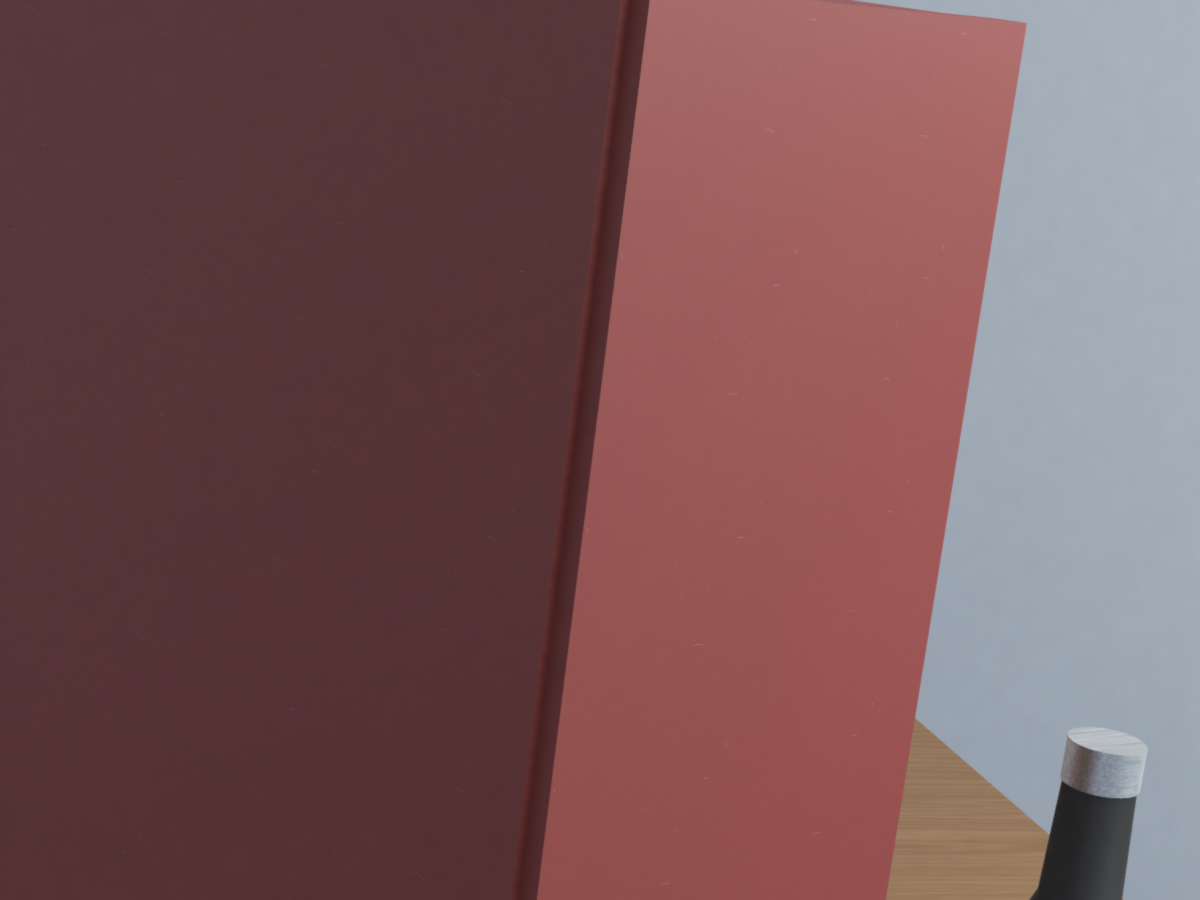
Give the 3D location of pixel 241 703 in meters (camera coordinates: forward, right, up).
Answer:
(0.710, -0.110, -0.078)

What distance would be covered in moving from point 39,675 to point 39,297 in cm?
12.8

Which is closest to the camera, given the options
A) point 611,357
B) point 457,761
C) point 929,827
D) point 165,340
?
point 611,357

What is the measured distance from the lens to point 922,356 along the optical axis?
2.335ft

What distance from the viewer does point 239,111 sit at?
0.688 m

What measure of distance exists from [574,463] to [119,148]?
21.0cm

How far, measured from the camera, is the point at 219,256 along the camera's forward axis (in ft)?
2.297

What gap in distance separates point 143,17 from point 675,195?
0.205 meters

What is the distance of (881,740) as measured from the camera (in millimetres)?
748

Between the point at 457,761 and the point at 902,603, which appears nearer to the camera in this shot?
the point at 457,761

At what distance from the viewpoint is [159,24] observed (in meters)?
0.711

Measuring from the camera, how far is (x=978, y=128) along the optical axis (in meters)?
0.705

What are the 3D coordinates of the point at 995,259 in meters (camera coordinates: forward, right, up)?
(3.552, 0.607, 0.292)

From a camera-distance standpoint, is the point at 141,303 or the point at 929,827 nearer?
the point at 141,303

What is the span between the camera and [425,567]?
25.58 inches

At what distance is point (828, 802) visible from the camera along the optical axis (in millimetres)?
733

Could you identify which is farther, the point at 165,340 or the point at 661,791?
the point at 165,340

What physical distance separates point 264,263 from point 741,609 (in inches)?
6.85

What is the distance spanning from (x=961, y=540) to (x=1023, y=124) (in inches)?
25.72

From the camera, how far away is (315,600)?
0.683 m

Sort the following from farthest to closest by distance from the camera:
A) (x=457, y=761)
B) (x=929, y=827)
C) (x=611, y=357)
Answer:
(x=929, y=827) > (x=457, y=761) > (x=611, y=357)

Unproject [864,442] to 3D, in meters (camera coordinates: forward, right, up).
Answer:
(0.700, 0.080, 0.002)

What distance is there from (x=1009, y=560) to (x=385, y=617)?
9.902ft
